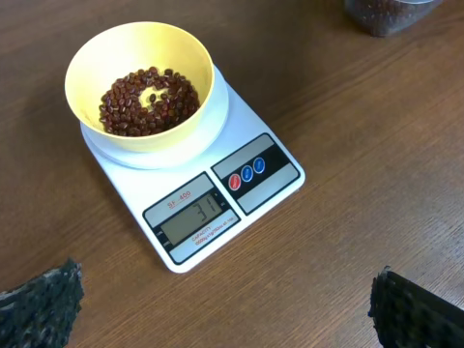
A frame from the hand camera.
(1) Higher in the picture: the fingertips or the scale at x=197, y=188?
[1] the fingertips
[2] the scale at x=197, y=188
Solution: [2]
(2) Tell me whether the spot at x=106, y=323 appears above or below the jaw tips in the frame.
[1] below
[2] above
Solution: [1]
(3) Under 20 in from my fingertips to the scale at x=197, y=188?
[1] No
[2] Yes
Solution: [2]
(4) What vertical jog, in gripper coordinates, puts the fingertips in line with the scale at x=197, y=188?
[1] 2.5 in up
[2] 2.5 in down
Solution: [2]
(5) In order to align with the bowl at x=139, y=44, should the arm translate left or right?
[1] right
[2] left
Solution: [2]
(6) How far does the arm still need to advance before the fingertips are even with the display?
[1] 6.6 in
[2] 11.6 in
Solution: [1]
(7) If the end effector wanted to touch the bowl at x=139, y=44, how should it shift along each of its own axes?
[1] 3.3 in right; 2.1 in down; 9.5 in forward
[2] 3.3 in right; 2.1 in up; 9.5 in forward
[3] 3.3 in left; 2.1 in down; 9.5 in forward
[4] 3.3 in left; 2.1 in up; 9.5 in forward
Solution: [4]
